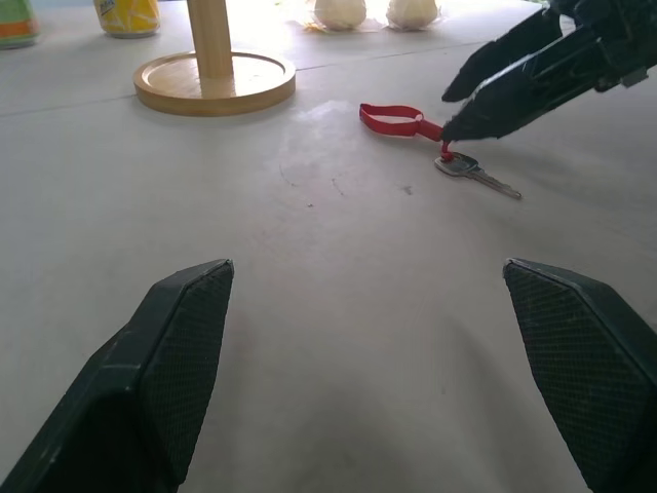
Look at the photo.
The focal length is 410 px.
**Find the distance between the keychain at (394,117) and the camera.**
27.5 centimeters

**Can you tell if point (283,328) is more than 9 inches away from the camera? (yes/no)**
no

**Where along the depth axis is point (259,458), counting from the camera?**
9.9 centimeters

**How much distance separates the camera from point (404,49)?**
42.3 centimeters

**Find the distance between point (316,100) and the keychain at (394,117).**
6.0 centimeters

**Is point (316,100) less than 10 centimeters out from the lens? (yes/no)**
no

